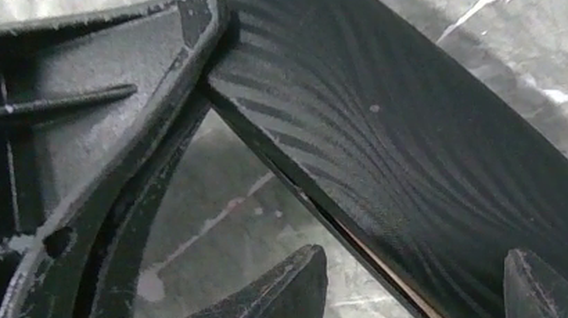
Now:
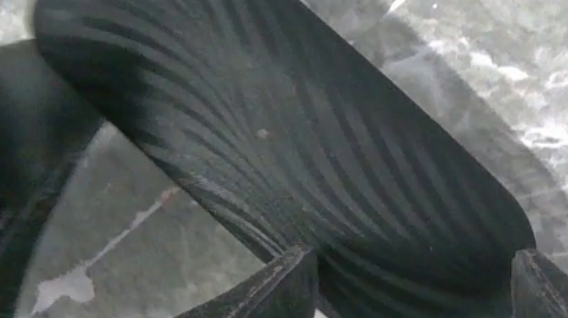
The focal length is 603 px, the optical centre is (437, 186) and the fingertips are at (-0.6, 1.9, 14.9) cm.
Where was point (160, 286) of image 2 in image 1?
[224, 289]
